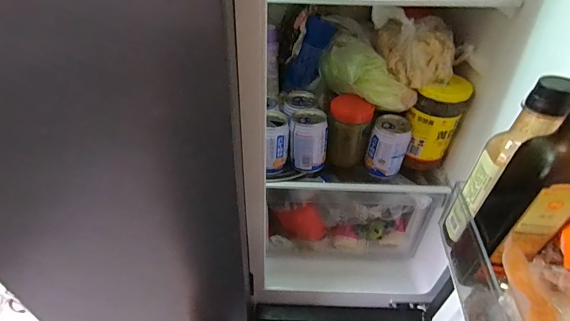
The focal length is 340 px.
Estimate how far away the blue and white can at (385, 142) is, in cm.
58.1
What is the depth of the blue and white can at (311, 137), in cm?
58.8
